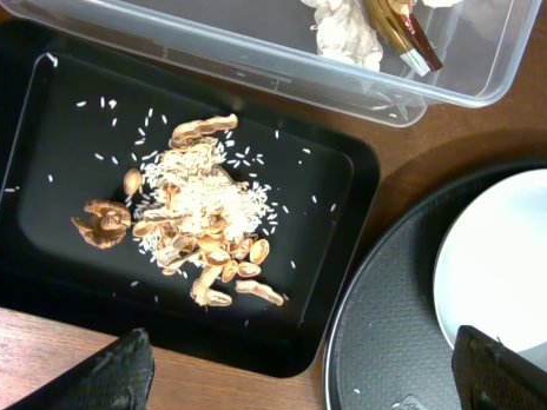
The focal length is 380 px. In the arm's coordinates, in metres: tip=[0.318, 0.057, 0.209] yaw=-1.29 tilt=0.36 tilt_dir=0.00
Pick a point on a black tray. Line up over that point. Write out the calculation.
Black tray: pixel (13, 258)
Going straight down, the gripper lands at: (276, 224)
Error right in the picture ~ -0.202 m
Error up in the picture ~ -0.026 m
Picture right, in the arm's axes = (cos(yaw), sin(yaw)) = (cos(-1.29), sin(-1.29)) = (0.277, -0.961)
Picture up, in the arm's axes = (-sin(yaw), cos(yaw)) = (0.961, 0.277)
Move = error right * picture right + error up * picture up = -0.202 * (0.277, -0.961) + (-0.026) * (0.961, 0.277) = (-0.081, 0.187) m
Target = tip + move = (0.318, 0.057) + (-0.081, 0.187) = (0.237, 0.244) m
Distance to move = sqrt((-0.081)**2 + 0.187**2) = 0.204 m
Lined up already (within 0.02 m)? 0.204 >= 0.02, so no
